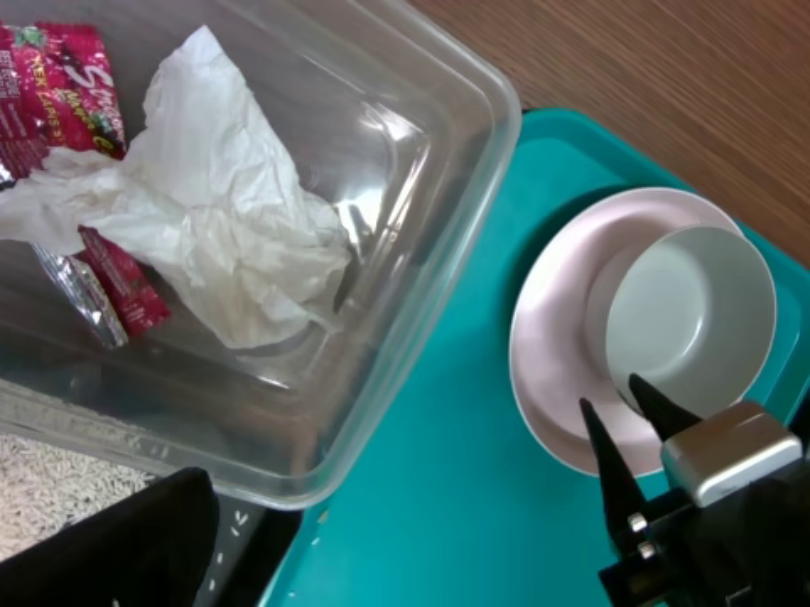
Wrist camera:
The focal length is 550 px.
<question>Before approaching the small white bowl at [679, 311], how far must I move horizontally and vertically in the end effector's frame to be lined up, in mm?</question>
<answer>Right: 132 mm / down: 93 mm.</answer>
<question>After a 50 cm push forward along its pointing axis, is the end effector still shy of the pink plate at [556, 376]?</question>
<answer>Nope.</answer>
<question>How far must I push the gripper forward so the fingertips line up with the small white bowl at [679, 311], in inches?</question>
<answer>10.1 in.</answer>
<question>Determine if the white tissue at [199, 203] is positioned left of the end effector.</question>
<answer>Yep.</answer>
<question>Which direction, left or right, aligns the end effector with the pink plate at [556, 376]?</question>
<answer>Right.</answer>
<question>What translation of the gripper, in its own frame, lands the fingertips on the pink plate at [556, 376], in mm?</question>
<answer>Right: 47 mm / down: 119 mm / forward: 219 mm.</answer>
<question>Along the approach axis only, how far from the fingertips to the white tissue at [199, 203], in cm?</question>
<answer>16.5 cm.</answer>
